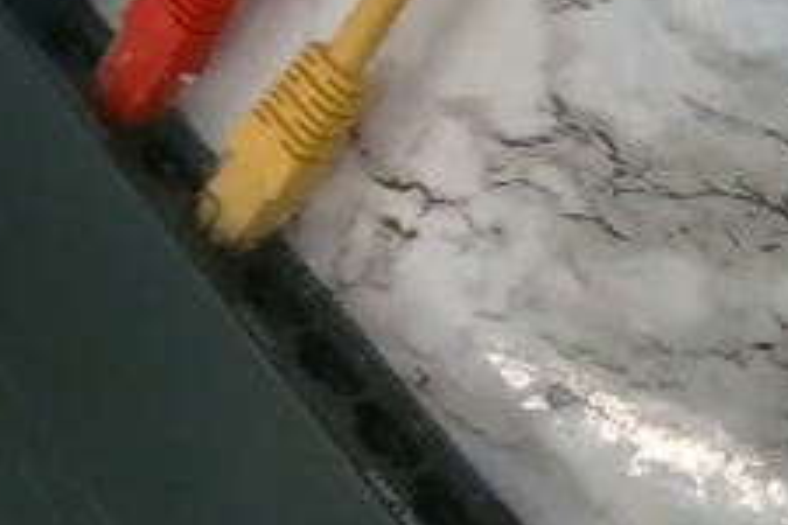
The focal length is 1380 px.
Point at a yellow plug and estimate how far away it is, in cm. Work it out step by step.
Location: (278, 155)
Edge pixels: (242, 121), (321, 180)
Size in pixels = √((321 - 242)² + (180 - 121)²) = 99 px
True size ≈ 1.5 cm
Distance from the camera = focal length × true size / size in pixels = 1380 × 1.5 / 99 = 20.9 cm
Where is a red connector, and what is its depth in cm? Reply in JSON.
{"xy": [176, 22], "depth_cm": 21.1}
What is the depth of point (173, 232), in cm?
20.8
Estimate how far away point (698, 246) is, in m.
0.188
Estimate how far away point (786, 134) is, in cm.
17.9
